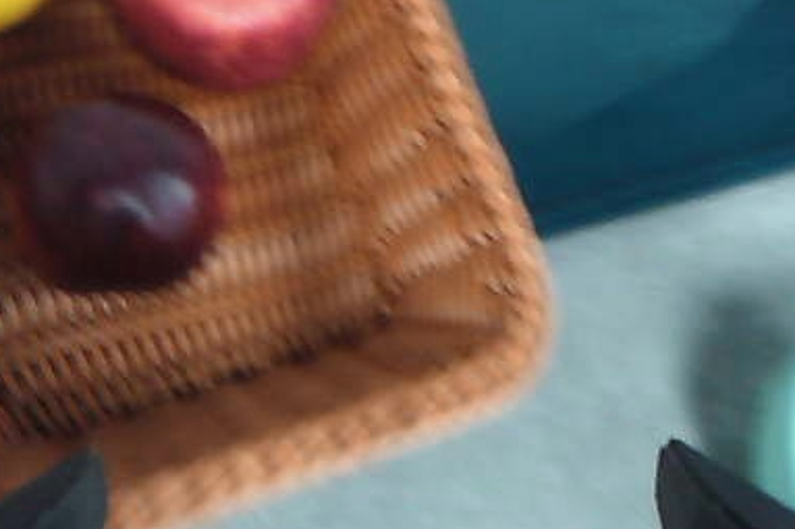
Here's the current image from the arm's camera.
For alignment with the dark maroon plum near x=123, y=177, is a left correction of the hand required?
yes
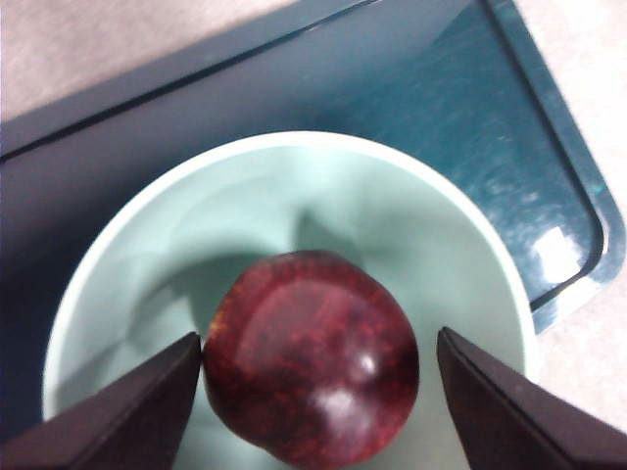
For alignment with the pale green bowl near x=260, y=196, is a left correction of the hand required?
yes
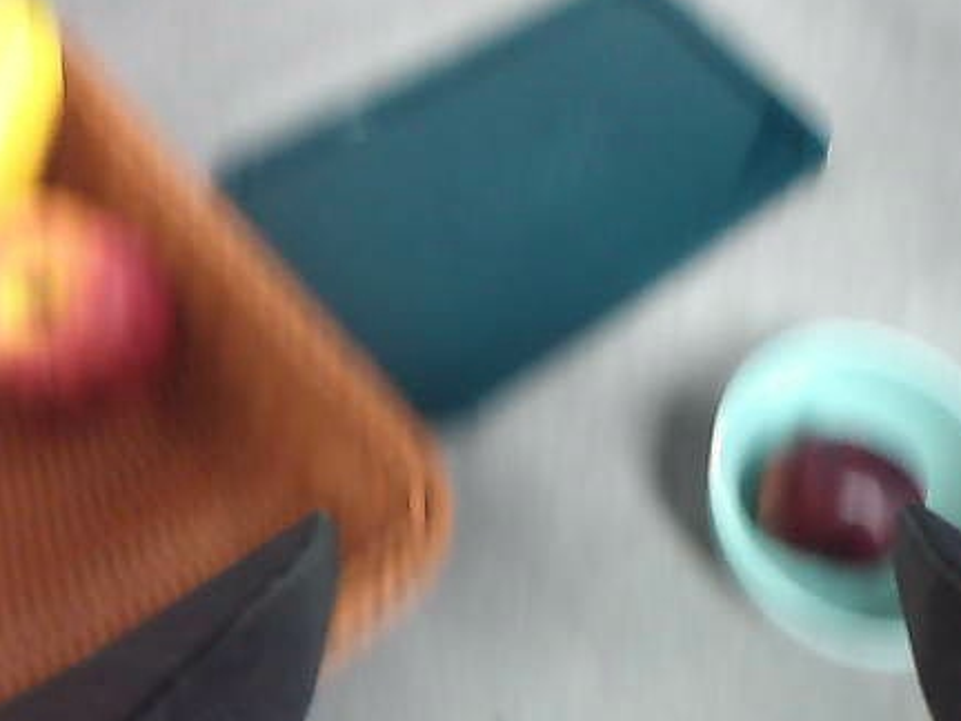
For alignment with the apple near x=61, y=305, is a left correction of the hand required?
yes
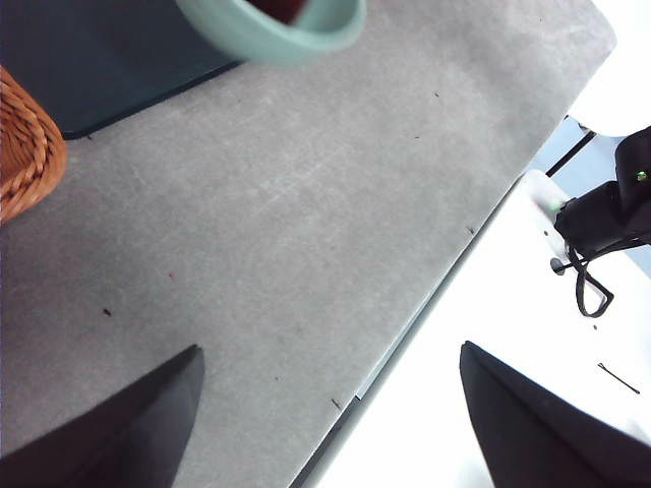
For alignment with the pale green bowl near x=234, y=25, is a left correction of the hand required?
yes
